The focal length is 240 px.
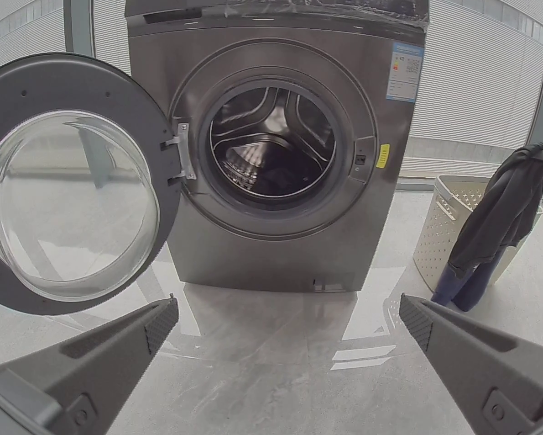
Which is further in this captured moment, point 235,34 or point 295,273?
point 295,273

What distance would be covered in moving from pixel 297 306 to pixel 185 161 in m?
0.527

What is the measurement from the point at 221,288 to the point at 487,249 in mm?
711

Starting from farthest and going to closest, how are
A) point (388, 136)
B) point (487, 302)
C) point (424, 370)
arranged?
point (487, 302) > point (424, 370) > point (388, 136)

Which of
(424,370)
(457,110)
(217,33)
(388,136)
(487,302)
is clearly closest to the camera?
(217,33)

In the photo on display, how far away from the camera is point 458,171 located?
1.310 metres

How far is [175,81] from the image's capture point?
1.299 feet

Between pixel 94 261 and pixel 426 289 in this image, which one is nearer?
pixel 94 261

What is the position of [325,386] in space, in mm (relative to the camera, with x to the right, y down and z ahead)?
(125, 423, 523)

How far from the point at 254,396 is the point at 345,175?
1.838ft

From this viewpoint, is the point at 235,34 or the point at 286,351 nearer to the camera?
the point at 235,34

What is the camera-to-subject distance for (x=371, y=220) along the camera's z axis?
0.559 m

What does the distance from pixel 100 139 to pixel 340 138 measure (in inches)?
16.84

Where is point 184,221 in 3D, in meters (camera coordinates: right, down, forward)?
(-0.224, 0.013, 0.600)

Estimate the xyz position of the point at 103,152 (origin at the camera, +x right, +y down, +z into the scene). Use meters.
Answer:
(-0.260, -0.091, 0.313)

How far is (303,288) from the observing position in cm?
72.8

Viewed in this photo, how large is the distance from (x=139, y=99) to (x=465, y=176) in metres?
0.984

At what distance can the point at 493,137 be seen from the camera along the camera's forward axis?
3.753 feet

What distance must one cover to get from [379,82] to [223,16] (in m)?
0.310

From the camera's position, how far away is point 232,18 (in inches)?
12.55

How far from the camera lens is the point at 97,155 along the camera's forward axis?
1.020 feet

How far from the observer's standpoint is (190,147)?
1.583 feet

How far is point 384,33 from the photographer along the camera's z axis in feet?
1.024
